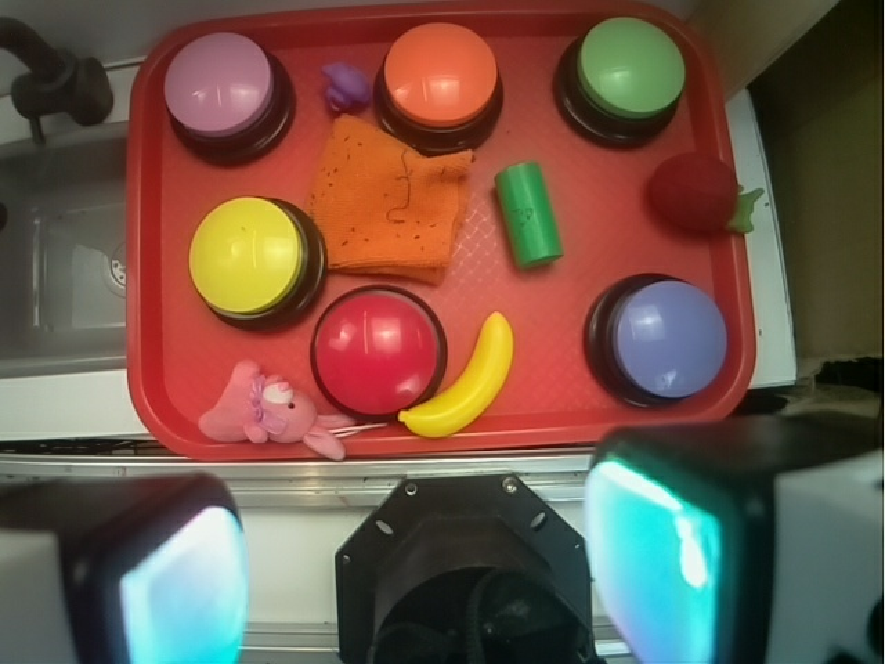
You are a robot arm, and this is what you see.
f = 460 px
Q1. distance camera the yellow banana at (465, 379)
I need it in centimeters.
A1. Roughly 28.5 centimeters.

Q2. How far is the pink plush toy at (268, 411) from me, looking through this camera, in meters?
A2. 0.281 meters or so.

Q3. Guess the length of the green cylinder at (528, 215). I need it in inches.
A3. Roughly 2.5 inches at its longest.

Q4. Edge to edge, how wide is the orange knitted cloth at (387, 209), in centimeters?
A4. 10.1 centimeters wide.

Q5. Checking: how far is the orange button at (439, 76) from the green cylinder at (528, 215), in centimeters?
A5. Best guess: 10.3 centimeters.

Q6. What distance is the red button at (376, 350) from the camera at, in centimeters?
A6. Its depth is about 27.5 centimeters.

